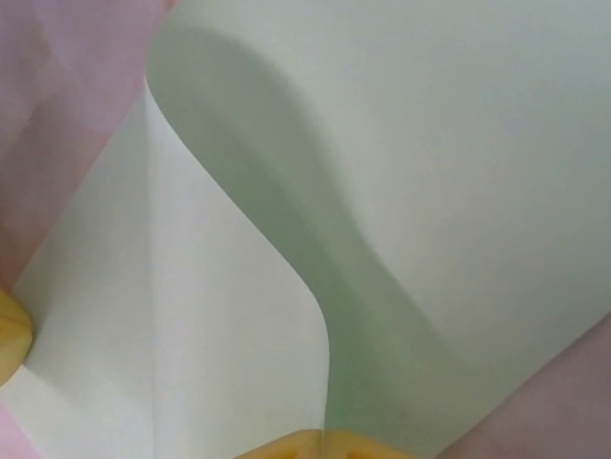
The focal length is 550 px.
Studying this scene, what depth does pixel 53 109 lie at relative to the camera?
0.128 m

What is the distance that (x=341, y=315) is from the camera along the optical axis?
0.341 ft

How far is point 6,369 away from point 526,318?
4.55 inches

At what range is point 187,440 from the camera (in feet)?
0.354

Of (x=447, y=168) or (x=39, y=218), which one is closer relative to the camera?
(x=447, y=168)

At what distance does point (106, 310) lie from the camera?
0.126 meters

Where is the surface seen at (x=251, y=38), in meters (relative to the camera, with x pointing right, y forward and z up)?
(-0.010, 0.108, 0.037)

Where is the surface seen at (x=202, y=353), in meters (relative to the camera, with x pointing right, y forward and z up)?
(-0.020, 0.105, -0.024)

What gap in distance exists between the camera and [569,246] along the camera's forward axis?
0.291 ft

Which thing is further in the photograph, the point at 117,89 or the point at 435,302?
the point at 117,89

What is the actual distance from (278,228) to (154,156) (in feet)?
0.107

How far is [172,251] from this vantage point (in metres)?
0.108

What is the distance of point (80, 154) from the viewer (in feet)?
0.413

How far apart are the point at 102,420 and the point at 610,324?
0.110m

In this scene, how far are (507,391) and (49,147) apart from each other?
11.1 centimetres

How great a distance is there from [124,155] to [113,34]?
26mm

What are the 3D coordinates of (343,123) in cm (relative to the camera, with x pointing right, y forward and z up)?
(0.7, 10.2, 1.9)

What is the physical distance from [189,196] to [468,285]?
2.16 inches

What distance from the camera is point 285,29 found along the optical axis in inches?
4.14

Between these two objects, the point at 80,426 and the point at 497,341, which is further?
the point at 80,426

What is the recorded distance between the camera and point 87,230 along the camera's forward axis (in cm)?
12.6
